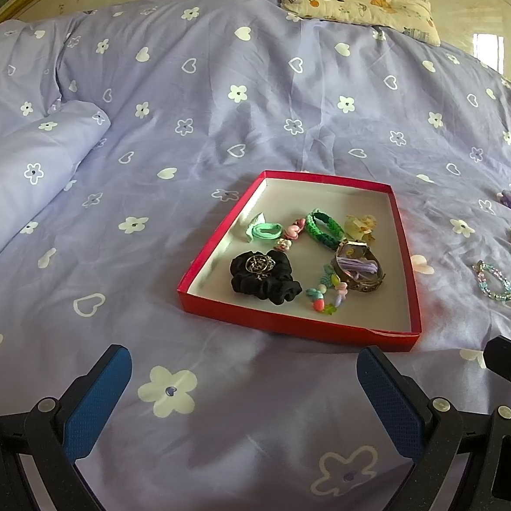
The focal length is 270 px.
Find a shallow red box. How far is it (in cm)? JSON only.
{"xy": [284, 195], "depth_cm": 40.6}
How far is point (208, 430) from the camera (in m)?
0.150
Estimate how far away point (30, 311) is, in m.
0.236
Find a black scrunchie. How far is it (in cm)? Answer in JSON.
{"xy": [275, 285], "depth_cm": 23.0}
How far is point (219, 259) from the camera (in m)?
0.299
